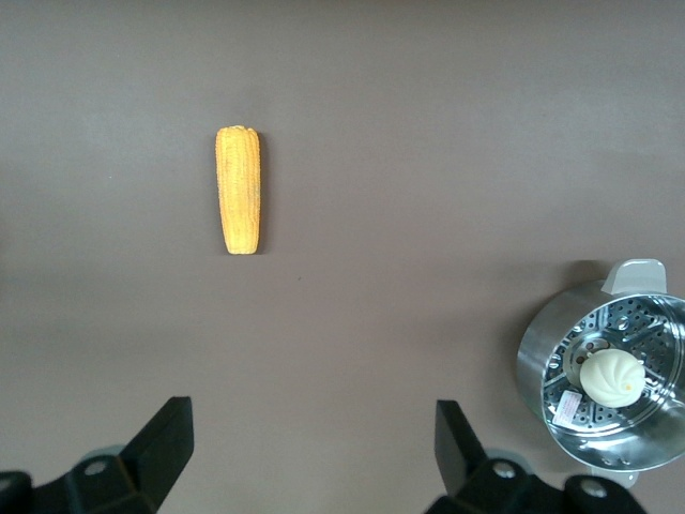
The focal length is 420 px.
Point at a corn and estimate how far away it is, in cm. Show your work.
Position in the image: (239, 177)
Opposite edges: (235, 127), (244, 253)
Apparent size = √((244 − 235)² + (253 − 127)²) = 126 px
True size ≈ 15.1 cm
Depth = focal length × true size / apparent size = 420 × 15.1 / 126 = 50.3 cm
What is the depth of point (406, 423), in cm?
60.8
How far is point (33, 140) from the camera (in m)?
0.522
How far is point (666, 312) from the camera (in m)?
0.542
